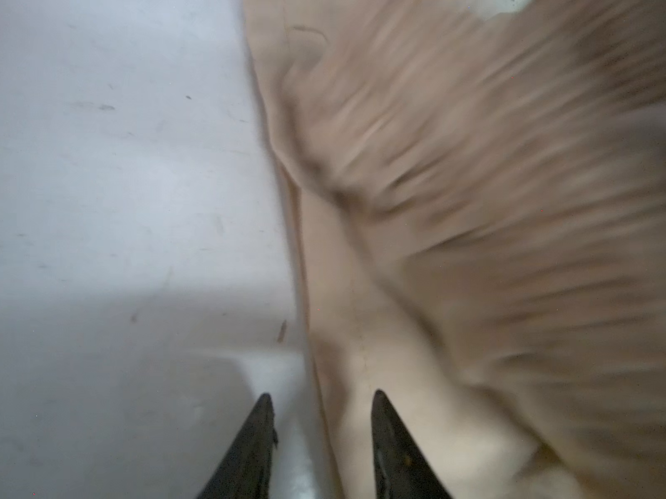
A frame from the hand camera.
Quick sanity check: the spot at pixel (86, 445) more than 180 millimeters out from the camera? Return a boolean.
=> False
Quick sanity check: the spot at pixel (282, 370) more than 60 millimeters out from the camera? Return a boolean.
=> True
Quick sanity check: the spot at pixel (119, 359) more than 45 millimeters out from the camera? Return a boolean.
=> True
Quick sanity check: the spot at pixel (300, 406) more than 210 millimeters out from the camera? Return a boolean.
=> False
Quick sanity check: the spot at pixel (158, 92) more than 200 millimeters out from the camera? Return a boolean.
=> False
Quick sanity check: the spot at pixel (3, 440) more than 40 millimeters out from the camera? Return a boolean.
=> True
